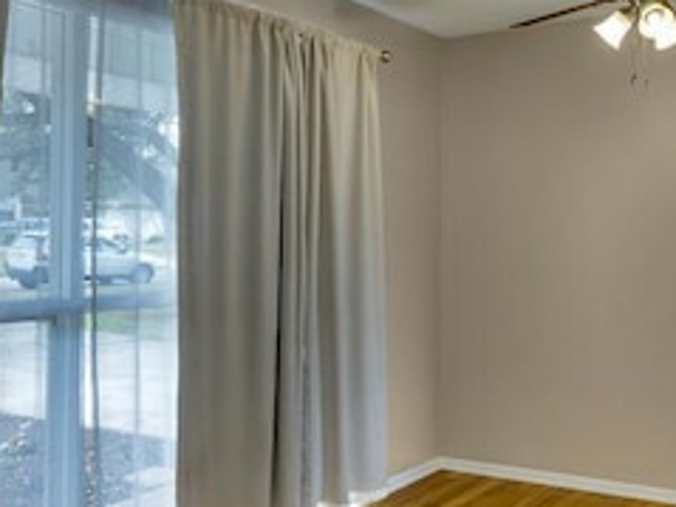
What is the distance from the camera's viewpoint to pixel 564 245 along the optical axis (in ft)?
14.7

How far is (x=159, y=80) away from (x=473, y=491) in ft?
8.93

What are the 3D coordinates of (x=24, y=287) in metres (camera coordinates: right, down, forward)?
(-0.96, 0.11, 2.68)

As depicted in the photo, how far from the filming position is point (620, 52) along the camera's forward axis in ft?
14.1

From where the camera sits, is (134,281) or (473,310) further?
(473,310)

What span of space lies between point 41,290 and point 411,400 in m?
2.51

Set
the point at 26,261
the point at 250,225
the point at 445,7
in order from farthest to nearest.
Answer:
the point at 445,7 > the point at 250,225 > the point at 26,261

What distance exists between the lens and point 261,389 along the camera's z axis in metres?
3.46

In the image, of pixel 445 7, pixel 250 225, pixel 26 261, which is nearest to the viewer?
pixel 26 261

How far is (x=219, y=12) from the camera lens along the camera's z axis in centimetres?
330

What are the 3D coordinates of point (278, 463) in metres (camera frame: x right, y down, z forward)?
(-0.24, 0.88, 3.55)

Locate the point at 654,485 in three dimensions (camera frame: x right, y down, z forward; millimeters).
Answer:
(1641, 1195, 4221)

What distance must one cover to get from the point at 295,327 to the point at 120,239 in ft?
3.10

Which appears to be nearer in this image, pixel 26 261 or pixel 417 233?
pixel 26 261

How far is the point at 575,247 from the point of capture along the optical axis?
445cm

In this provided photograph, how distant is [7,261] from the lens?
2633 millimetres

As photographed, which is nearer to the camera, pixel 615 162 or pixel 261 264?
pixel 261 264

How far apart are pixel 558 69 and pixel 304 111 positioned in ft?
5.32

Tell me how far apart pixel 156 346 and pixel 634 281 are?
2.49 meters

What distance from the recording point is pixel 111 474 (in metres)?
2.94

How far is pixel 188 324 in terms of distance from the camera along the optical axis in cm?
318

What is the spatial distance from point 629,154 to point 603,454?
1.59 metres

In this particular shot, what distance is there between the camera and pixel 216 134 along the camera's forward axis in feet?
10.8
